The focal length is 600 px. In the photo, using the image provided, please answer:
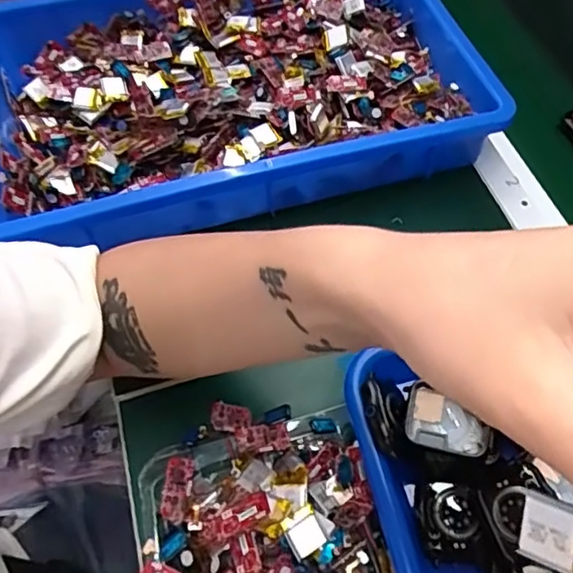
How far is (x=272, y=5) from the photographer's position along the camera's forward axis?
0.548 meters

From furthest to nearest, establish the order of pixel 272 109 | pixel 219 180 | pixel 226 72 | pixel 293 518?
pixel 226 72 > pixel 272 109 > pixel 219 180 > pixel 293 518

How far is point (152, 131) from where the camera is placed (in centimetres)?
46.3

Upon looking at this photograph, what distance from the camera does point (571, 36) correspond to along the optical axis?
127.4cm

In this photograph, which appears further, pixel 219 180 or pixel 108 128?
pixel 108 128

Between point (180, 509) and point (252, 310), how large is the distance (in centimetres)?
14.2

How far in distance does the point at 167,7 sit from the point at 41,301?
36.7cm

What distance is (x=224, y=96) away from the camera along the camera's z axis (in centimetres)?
46.3

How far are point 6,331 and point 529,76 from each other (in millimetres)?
1417

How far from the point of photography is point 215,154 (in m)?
0.454

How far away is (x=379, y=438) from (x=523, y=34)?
122.4cm

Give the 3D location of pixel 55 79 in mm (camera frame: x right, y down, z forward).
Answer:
(-202, -181, 520)

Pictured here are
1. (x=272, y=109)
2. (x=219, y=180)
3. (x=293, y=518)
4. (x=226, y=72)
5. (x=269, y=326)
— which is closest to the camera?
(x=269, y=326)

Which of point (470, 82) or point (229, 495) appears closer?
point (229, 495)

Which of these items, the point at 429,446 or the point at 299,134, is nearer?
the point at 429,446

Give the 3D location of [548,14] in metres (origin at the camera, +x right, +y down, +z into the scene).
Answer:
(0.551, -0.573, 1.197)

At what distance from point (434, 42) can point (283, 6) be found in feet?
0.465

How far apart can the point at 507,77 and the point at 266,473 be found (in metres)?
1.340

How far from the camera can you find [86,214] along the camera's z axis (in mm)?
382

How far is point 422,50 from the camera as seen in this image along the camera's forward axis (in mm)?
496

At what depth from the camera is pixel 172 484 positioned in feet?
1.044

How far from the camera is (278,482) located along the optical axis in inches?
12.63

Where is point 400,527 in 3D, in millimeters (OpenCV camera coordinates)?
(59, 124, 315)
